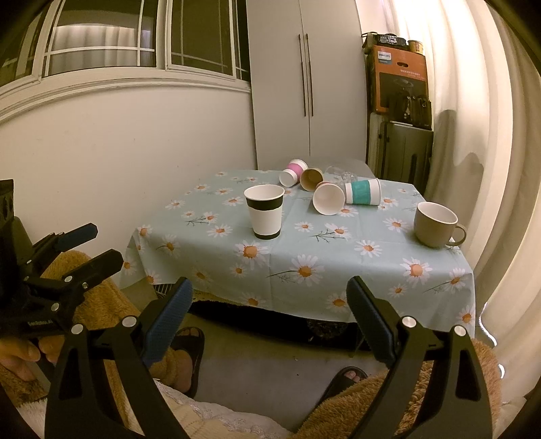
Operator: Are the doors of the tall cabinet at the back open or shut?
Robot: Shut
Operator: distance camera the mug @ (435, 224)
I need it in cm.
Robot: 29.4 cm.
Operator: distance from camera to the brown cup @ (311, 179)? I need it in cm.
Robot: 59.7 cm.
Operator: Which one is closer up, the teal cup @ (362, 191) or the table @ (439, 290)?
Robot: The table.
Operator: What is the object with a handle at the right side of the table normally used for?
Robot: Holding hot drinks
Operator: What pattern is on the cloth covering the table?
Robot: It has white daisies with orange centres on a pale background.
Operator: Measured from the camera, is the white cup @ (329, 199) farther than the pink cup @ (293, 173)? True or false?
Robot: False.
